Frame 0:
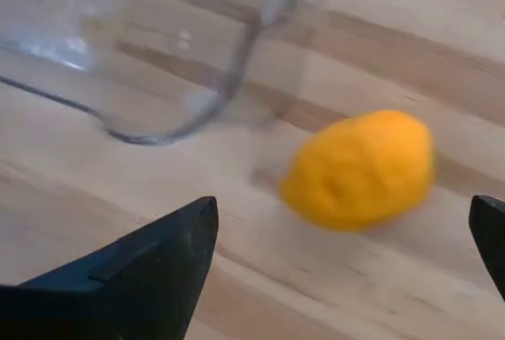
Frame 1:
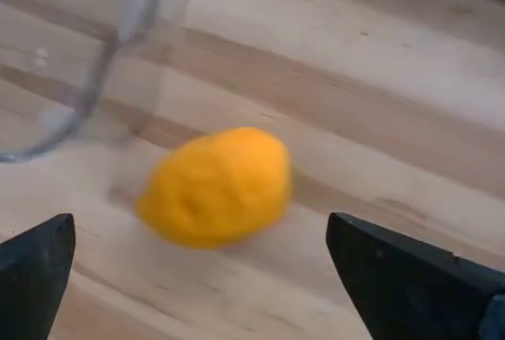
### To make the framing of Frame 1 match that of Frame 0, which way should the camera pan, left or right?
Left

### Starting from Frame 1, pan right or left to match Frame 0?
Left

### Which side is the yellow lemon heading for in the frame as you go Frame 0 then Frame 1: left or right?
Left

